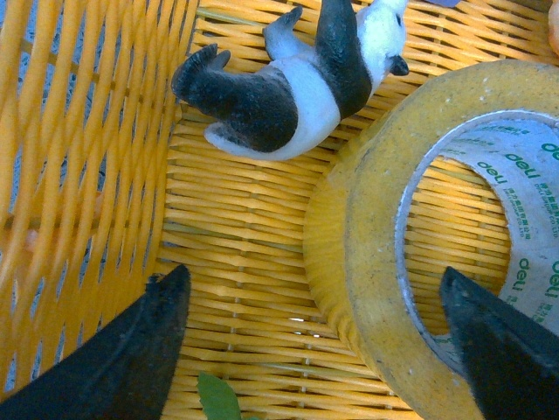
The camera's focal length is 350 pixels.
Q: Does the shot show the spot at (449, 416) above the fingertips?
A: No.
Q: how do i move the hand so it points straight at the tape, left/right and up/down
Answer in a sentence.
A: The gripper is lined up with the tape once it moves 2 inches right and 2 inches up.
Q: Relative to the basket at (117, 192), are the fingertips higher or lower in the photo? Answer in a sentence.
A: The fingertips are lower in the photo.
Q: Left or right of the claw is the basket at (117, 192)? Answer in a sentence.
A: To grasp the basket, the jaws have to slide left.
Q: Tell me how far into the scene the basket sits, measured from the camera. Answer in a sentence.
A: Looking through the camera, the basket is about 4 inches away.
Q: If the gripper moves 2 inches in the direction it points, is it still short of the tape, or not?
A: No.
